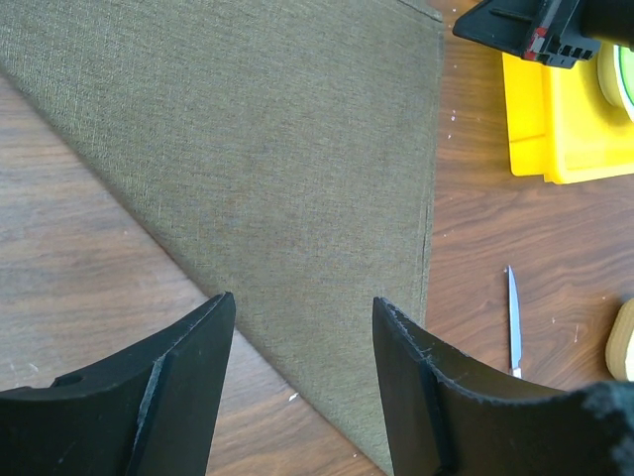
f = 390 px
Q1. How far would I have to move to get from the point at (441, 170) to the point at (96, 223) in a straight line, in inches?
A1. 11.8 inches

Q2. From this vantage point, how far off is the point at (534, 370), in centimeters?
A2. 47.2 centimeters

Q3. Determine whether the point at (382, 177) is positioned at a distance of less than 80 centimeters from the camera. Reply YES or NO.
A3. YES

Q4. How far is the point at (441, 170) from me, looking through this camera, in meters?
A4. 0.381 meters

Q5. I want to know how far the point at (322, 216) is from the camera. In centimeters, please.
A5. 31.3 centimeters

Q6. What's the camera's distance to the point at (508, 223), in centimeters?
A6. 43.8 centimeters

